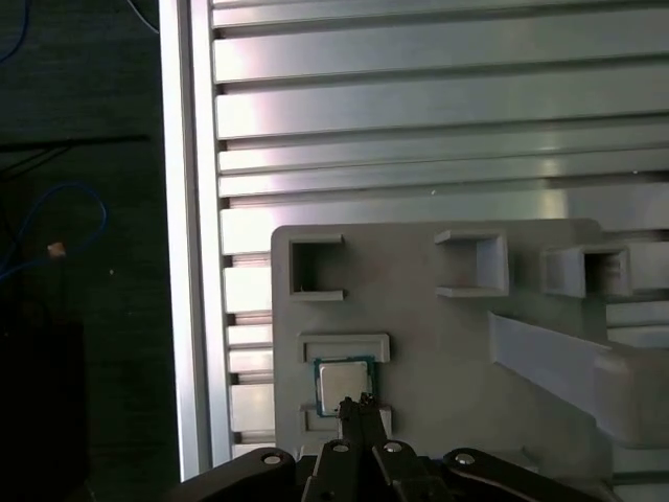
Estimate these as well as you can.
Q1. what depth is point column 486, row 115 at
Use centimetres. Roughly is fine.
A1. 28 cm

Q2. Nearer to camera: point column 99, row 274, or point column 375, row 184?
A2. Point column 375, row 184

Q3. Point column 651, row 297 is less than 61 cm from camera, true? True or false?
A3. True

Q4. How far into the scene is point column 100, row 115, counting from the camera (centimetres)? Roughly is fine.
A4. 117 cm

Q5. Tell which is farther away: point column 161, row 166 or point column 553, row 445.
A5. Point column 161, row 166

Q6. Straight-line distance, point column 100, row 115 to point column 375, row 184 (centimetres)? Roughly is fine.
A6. 118 cm

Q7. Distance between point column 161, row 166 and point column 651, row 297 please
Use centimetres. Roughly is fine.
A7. 116 cm

